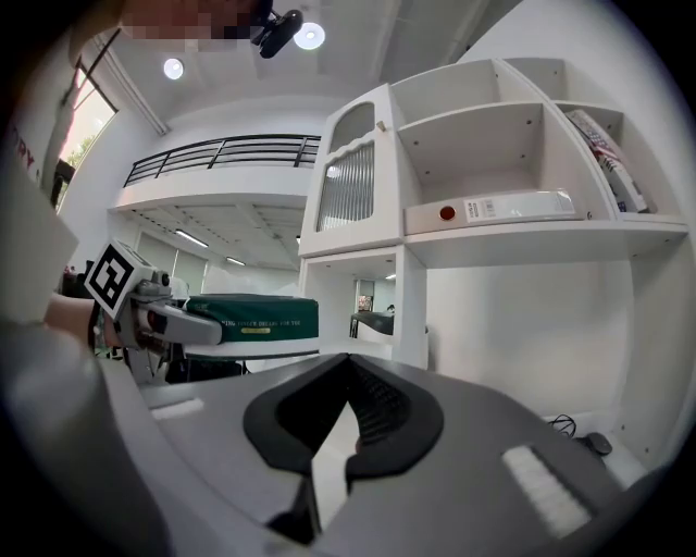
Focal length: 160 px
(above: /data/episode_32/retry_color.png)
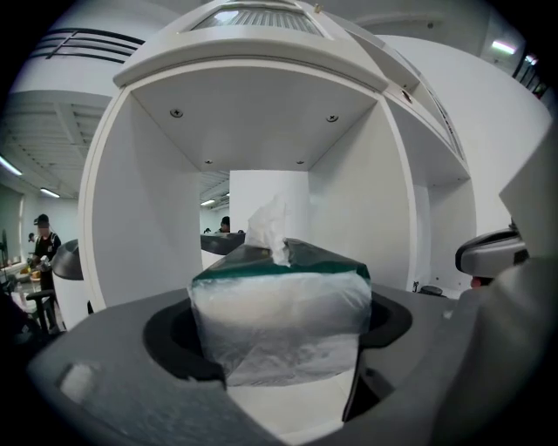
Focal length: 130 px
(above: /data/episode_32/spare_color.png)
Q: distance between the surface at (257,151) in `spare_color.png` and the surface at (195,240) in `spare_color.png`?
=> 0.208 metres
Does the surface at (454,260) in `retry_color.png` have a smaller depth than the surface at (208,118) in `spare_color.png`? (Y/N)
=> N
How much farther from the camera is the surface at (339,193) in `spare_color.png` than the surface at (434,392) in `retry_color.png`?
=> 0.136 metres
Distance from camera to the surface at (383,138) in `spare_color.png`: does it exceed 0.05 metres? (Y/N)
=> Y
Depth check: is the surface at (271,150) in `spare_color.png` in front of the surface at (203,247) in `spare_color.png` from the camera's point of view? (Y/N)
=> Y
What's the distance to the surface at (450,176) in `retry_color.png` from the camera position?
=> 0.452 metres
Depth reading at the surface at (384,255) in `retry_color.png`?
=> 0.317 metres
